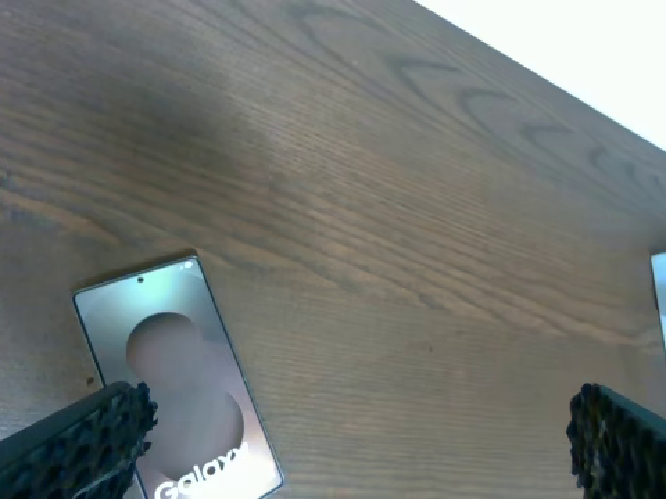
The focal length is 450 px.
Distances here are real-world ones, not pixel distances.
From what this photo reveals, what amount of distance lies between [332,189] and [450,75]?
0.23 metres

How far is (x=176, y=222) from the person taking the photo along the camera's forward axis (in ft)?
1.05

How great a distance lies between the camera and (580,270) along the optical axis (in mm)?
524

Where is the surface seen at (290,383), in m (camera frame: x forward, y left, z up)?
(0.326, 0.030, -0.096)

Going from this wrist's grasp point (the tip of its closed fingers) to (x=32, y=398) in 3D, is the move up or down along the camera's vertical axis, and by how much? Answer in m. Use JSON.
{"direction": "down", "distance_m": 0.048}

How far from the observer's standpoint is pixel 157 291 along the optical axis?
0.957 ft

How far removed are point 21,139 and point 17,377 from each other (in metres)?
0.14

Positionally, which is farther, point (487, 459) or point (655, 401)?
point (655, 401)

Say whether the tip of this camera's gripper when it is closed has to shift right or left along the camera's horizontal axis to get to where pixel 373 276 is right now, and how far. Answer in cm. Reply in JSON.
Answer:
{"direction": "right", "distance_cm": 3.0}

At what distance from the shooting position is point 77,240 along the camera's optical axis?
0.29 m

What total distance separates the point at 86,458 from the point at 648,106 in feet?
2.57

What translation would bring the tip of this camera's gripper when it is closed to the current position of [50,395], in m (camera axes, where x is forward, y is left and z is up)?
(0.166, 0.163, -0.048)

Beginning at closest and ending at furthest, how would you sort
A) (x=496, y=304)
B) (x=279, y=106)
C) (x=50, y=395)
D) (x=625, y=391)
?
(x=50, y=395) < (x=279, y=106) < (x=496, y=304) < (x=625, y=391)

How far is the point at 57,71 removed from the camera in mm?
308

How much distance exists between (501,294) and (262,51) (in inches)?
12.70

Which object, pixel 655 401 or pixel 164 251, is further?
pixel 655 401

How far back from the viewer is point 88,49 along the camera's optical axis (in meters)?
0.32

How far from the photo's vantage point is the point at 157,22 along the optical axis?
1.154ft

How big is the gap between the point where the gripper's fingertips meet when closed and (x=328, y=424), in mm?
254

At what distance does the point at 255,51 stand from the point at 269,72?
21mm

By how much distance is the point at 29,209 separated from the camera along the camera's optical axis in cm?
28.0

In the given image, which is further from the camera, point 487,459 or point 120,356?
point 487,459

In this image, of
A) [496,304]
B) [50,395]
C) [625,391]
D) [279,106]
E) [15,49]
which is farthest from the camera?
[625,391]

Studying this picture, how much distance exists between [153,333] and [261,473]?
0.11 m

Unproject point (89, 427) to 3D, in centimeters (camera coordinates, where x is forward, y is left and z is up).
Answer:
(8.2, 4.3, -3.1)

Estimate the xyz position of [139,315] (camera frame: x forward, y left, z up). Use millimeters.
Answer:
(284, 119, -41)

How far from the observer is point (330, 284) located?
1.188 feet
